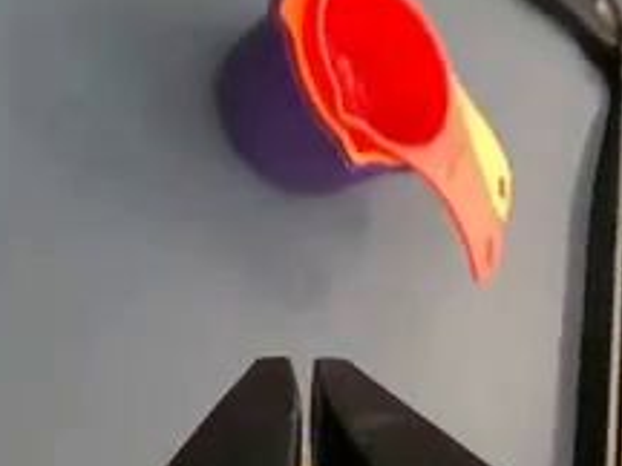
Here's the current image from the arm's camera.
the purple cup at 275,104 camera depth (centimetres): 36.0
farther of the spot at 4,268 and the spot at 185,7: spot at 185,7
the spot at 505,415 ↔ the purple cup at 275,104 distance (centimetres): 19.6
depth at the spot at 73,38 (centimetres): 34.6
